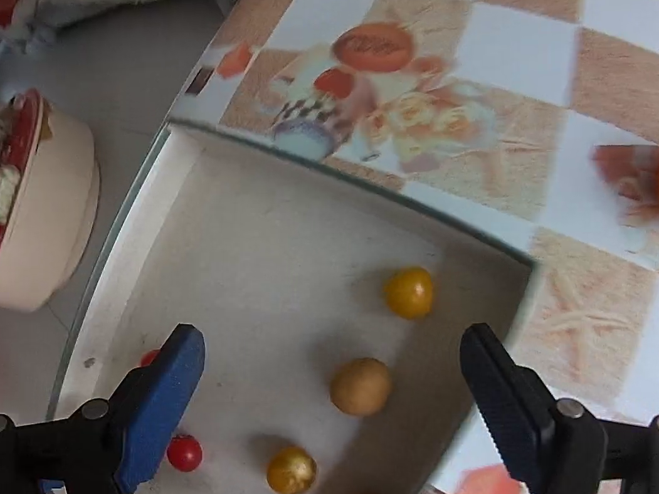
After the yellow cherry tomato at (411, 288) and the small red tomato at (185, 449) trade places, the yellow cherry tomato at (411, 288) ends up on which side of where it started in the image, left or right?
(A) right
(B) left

(B)

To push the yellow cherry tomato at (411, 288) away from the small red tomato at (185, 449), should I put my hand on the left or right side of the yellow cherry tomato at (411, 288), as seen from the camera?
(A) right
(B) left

(B)

